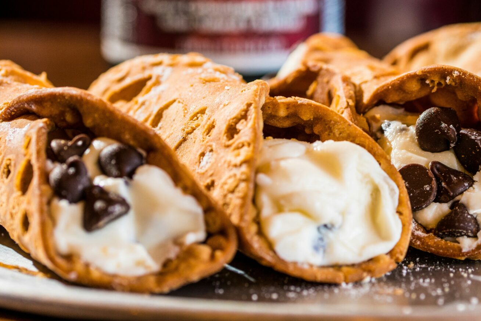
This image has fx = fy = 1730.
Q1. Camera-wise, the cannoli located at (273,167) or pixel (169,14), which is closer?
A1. cannoli located at (273,167)

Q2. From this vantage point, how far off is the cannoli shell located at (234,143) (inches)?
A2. 13.5

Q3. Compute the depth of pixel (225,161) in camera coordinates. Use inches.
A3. 13.4

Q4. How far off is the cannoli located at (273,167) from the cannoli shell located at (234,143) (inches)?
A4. 0.4

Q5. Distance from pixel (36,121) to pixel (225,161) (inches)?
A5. 1.5

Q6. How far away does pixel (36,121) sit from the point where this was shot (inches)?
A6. 13.3

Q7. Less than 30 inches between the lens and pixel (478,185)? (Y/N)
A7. Y

